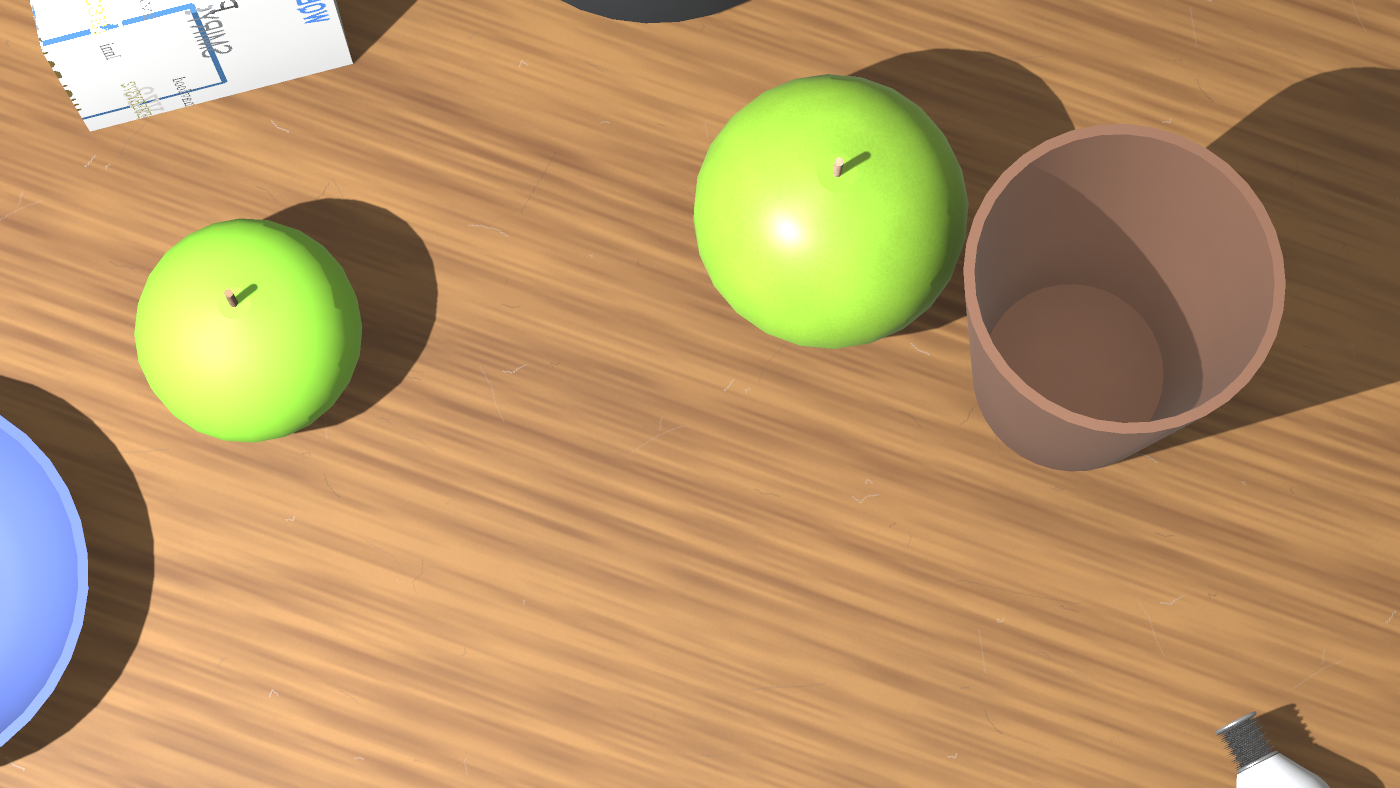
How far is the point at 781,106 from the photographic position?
0.844m

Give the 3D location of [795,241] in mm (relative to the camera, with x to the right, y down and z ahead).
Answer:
(27, -44, 830)

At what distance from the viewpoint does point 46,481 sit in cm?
85.4

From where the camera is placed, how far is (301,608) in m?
0.875

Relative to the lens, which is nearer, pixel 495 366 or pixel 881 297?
pixel 881 297

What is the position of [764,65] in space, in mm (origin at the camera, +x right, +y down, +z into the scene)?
(20, -104, 917)

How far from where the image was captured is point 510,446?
88.7 centimetres

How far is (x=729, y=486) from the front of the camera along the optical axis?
0.885 metres

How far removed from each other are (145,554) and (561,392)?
5.31 inches

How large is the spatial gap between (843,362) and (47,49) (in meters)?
0.255

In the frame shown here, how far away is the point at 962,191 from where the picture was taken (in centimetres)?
85.2

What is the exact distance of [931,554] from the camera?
0.880 metres

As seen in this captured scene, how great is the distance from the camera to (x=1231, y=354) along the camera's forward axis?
2.677ft

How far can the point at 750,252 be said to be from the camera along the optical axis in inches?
32.96

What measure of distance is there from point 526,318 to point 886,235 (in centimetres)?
12.7

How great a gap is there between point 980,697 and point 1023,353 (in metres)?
0.106

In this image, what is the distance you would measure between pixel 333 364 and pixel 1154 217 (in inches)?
9.52

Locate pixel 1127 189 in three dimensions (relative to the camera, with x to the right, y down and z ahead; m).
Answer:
(0.122, -0.058, 0.830)

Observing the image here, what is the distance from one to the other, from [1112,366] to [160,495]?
0.961ft
